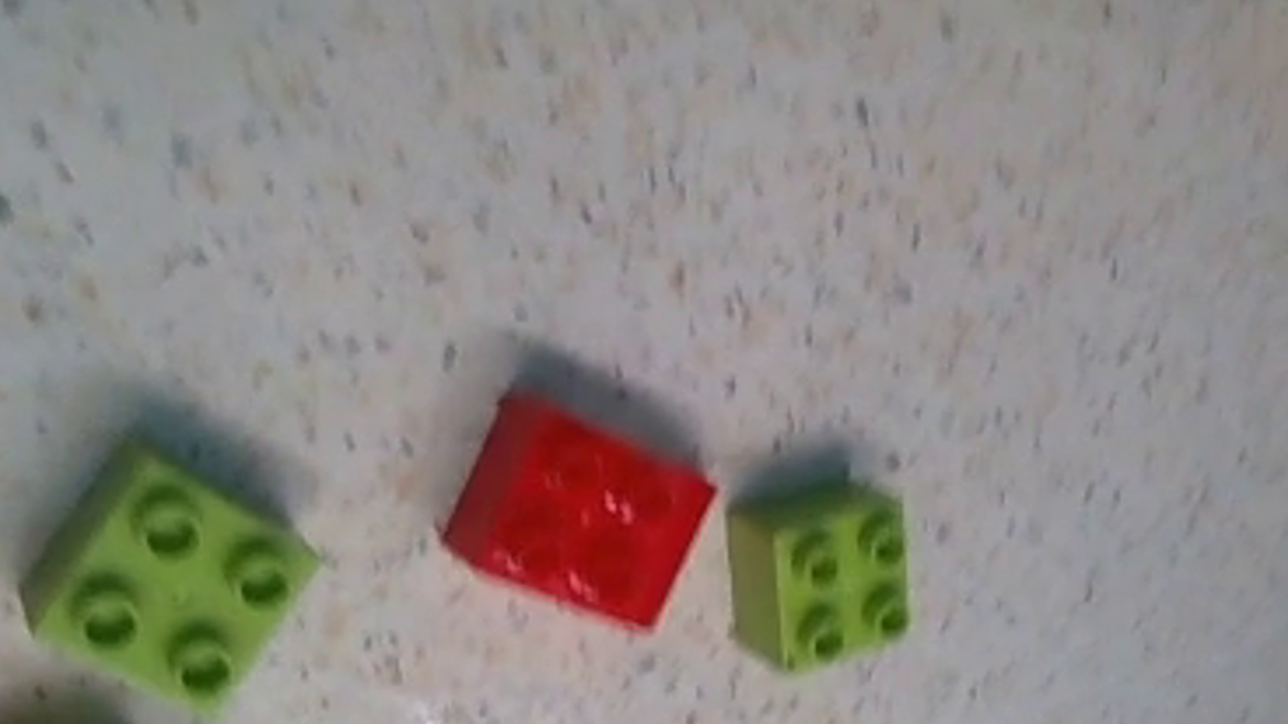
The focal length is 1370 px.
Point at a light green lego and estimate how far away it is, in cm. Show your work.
Pixel: (162, 582)
Endpoints: (63, 525), (265, 644)
Apparent size = sqrt((265 - 63)**2 + (644 - 525)**2) = 234 px
Real size ~ 3.5 cm
Depth = focal length * real size / apparent size = 1370 * 3.5 / 234 = 20.5 cm
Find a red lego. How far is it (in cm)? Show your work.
Pixel: (575, 512)
Endpoints: (475, 469), (679, 561)
Apparent size = sqrt((679 - 475)**2 + (561 - 469)**2) = 224 px
Real size ~ 4.2 cm
Depth = focal length * real size / apparent size = 1370 * 4.2 / 224 = 25.7 cm
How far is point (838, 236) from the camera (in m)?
0.277
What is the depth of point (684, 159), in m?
0.254
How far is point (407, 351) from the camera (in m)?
0.237
